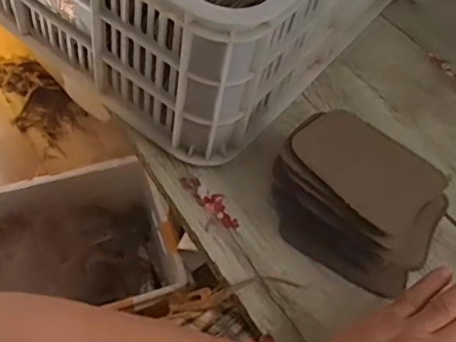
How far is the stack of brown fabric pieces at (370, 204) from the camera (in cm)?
51.0
